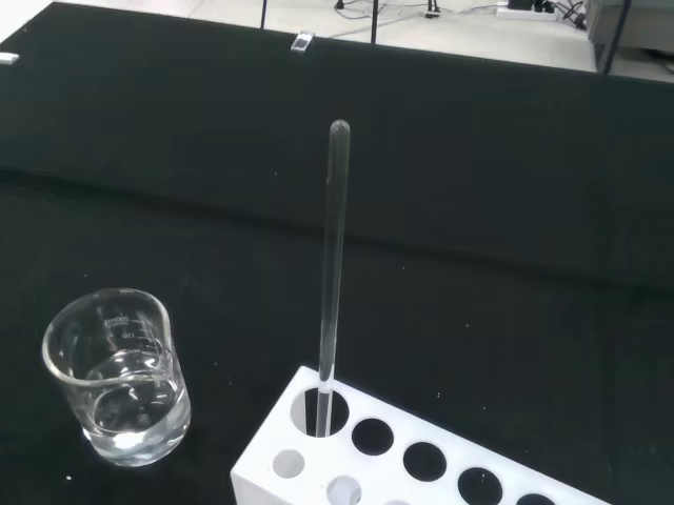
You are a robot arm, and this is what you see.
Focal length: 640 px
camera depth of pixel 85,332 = 38 cm
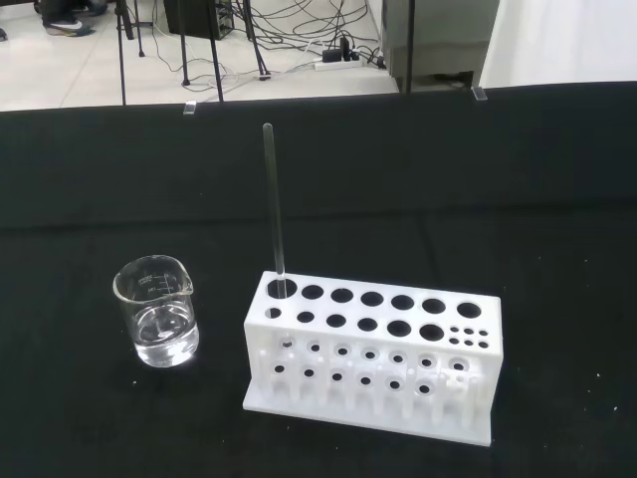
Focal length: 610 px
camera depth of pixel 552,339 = 64 cm
